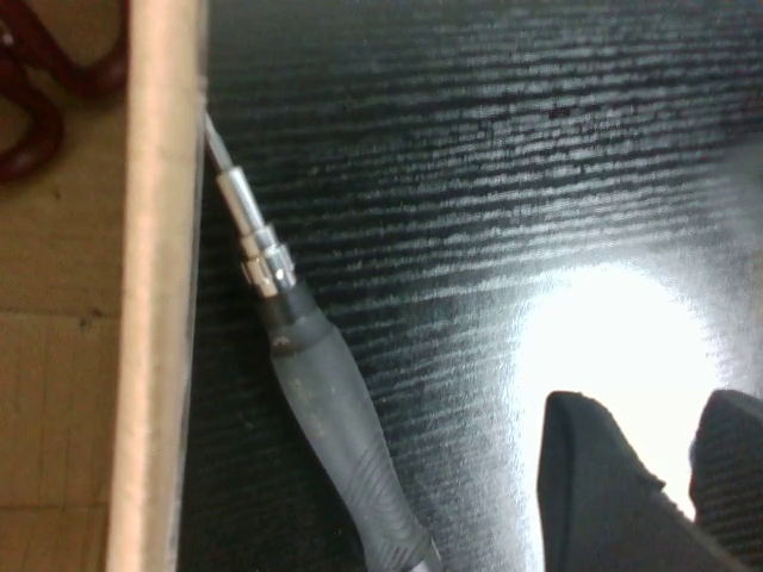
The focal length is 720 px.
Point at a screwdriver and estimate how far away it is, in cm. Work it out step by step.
Location: (318, 375)
Endpoints: (274, 366), (340, 335)
Size in the image = √((340 − 274)² + (366 − 335)²) = 73 px
True size ≈ 2.0 cm
Depth = focal length × true size / size in the image = 720 × 2.0 / 73 = 19.7 cm
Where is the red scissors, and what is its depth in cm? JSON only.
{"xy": [28, 44], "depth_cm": 17.6}
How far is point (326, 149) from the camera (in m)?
0.20
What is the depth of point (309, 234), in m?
0.21
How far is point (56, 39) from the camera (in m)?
0.18
